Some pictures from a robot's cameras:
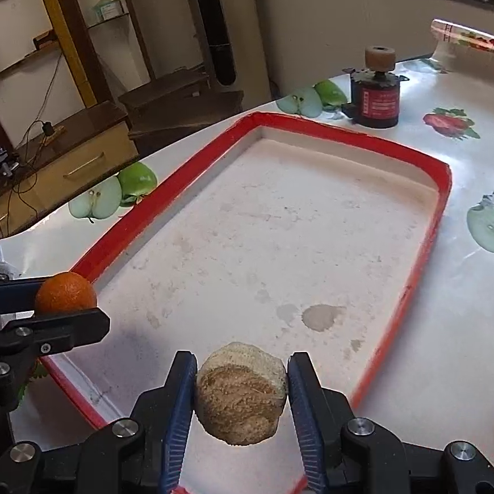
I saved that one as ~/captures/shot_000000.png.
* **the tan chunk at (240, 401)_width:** 2.8 centimeters
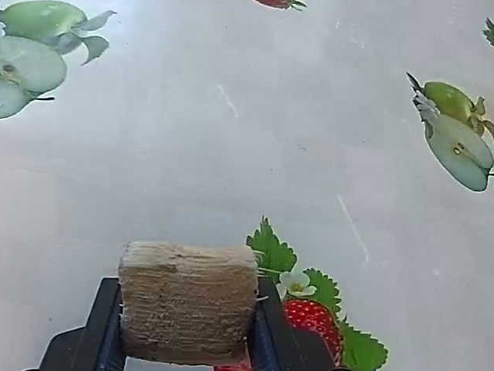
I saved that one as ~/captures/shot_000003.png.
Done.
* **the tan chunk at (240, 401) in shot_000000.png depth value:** 9.9 centimeters
